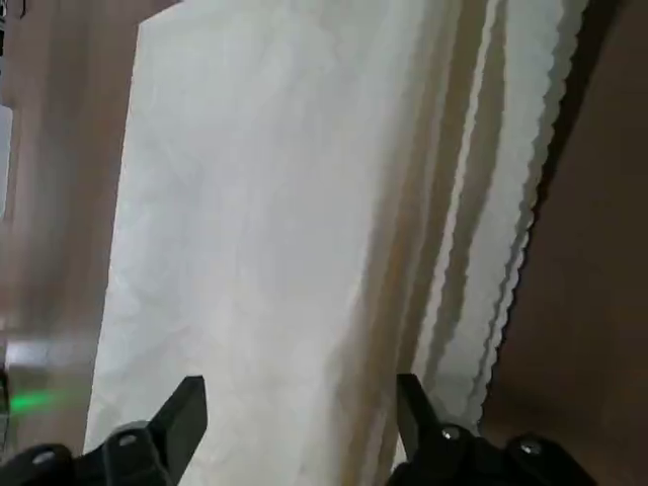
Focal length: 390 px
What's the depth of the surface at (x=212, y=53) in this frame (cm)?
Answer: 27.3cm
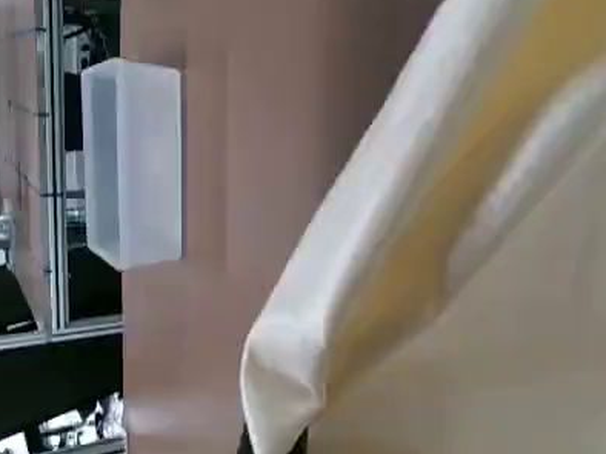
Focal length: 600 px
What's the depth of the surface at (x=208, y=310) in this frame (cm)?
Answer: 87.1cm
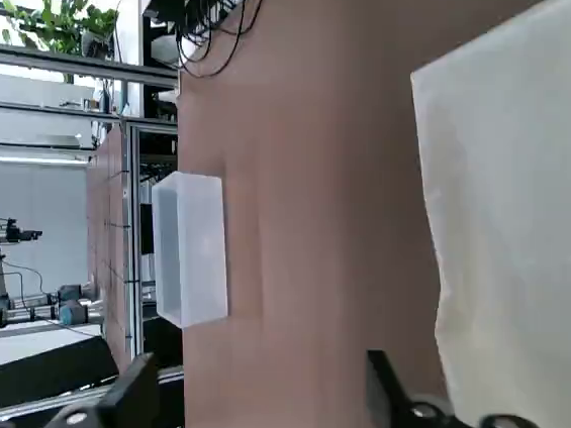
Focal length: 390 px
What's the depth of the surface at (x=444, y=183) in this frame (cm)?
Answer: 36.1cm
